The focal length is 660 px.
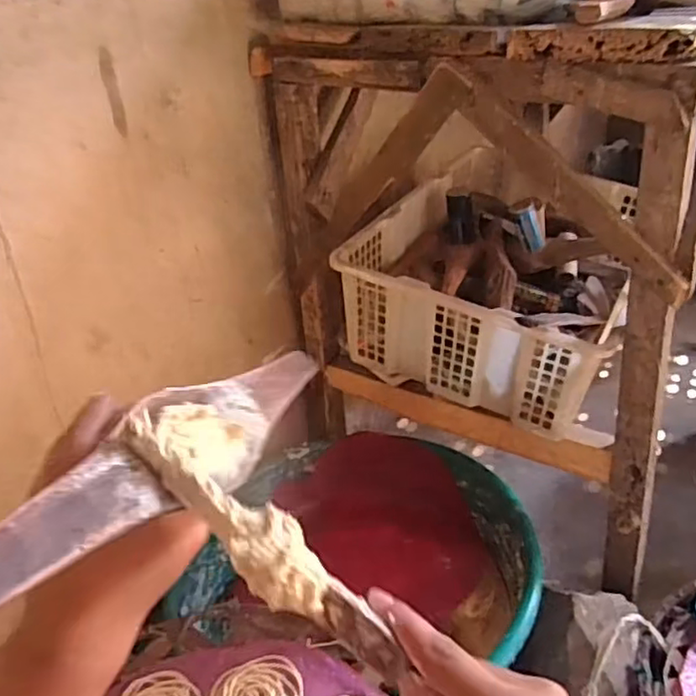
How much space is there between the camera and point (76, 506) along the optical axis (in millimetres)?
283

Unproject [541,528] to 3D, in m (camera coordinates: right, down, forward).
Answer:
(0.305, 0.283, 1.033)

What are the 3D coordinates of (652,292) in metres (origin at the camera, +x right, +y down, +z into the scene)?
(0.312, -0.057, 0.653)

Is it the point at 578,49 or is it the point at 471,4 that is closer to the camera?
the point at 578,49

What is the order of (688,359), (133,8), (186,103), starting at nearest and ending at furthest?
1. (133,8)
2. (186,103)
3. (688,359)

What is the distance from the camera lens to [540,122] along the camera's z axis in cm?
142.8

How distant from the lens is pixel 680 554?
3.076 feet

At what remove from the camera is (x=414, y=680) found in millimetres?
302

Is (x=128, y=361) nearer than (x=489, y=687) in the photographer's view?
No

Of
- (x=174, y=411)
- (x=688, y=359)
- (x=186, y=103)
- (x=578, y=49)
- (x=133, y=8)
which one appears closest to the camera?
(x=174, y=411)

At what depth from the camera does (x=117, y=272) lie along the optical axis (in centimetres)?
74.7

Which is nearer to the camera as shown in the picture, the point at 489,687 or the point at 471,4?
the point at 489,687

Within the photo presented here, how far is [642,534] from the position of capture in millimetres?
806

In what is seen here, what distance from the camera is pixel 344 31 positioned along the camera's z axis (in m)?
0.726

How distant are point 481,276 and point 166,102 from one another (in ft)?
1.595

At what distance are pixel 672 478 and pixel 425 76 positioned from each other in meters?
0.803

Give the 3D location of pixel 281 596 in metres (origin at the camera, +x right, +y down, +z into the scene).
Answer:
(-0.028, 0.106, 0.294)

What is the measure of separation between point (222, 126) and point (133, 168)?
135 millimetres

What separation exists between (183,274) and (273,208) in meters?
0.176

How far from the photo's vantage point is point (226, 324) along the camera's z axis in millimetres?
878

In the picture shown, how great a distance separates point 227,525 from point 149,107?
551 mm

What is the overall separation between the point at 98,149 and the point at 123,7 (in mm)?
142

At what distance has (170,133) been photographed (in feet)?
2.449
